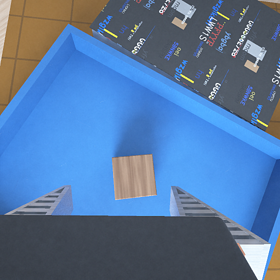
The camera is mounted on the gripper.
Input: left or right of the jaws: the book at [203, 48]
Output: right
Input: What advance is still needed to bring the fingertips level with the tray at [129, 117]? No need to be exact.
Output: 12 centimeters
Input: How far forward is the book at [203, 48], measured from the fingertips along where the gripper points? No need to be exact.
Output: 14 centimeters
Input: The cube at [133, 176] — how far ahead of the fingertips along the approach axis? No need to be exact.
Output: 6 centimeters
